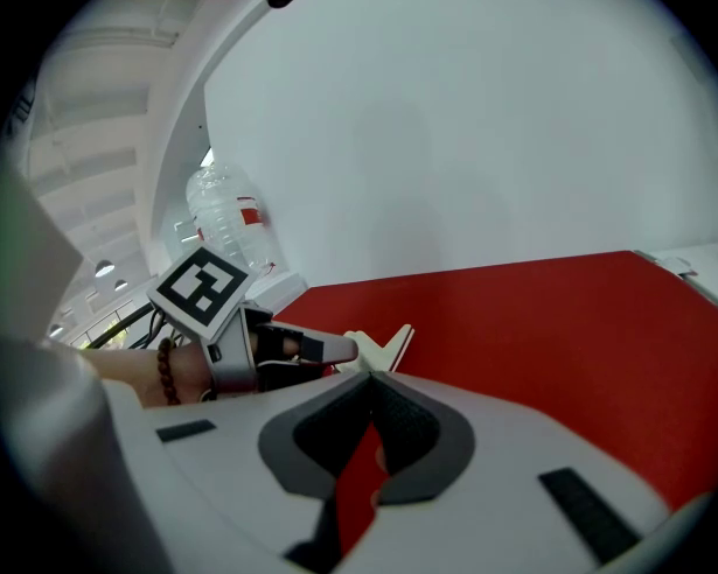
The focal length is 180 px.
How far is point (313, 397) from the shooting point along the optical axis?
69 millimetres

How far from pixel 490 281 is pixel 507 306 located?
108 millimetres

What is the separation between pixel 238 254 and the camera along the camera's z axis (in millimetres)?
568

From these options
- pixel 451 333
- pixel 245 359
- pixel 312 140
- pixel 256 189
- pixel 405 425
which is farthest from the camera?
pixel 256 189

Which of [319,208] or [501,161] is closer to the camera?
[501,161]

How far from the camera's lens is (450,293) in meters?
0.370

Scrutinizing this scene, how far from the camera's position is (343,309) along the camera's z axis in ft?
1.526

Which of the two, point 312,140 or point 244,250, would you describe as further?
point 244,250

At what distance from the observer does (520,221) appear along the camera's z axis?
0.342 m

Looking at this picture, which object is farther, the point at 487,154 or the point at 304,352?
the point at 487,154

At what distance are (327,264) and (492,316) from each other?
0.539 metres

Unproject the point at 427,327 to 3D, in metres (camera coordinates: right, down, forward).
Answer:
(0.123, 0.073, 0.298)

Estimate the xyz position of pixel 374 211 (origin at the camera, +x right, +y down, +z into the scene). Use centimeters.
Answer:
(4.4, -22.4, 49.6)

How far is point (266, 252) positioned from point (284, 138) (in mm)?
438

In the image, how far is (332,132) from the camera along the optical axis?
43.2 cm

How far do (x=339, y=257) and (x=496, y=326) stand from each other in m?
0.507

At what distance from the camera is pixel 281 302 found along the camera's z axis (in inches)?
24.27

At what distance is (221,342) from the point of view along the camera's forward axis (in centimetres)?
9.7

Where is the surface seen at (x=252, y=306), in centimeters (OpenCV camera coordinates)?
(-8.2, 1.5, 12.5)

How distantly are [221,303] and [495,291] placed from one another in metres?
0.439

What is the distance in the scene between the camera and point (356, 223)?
0.535m

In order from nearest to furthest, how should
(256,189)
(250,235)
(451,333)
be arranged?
(451,333) → (250,235) → (256,189)
